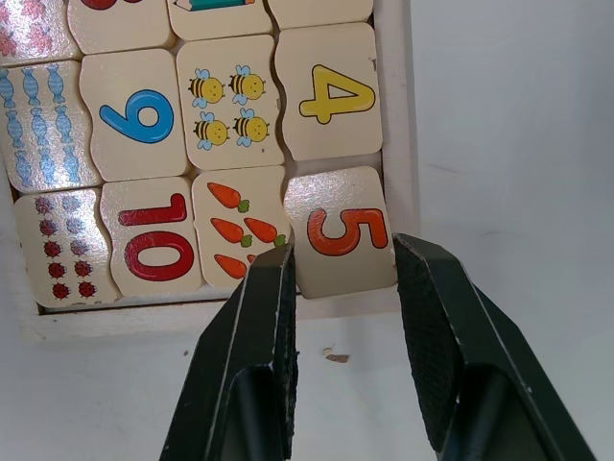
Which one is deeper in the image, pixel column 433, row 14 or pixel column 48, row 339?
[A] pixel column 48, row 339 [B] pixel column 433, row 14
A

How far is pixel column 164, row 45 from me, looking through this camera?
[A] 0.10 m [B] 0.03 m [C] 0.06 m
A

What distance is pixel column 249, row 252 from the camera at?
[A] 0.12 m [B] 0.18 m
A

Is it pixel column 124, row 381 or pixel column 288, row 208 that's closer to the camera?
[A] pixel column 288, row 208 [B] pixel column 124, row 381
A

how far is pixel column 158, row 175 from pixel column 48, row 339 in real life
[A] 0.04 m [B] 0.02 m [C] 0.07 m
C

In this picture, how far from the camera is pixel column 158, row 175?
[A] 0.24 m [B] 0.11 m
B

